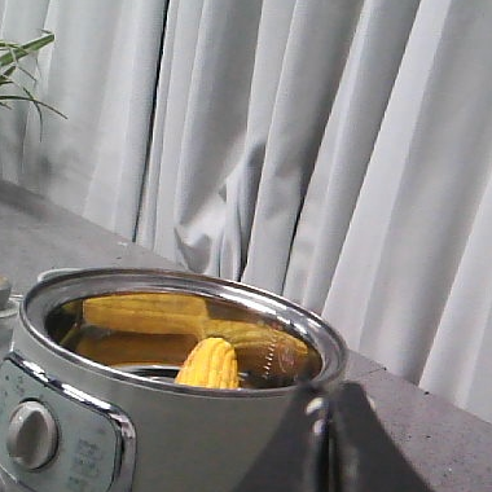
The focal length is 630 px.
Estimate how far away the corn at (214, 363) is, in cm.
52.1
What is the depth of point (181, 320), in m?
0.577
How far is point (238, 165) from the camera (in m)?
1.047
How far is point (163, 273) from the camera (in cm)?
57.8
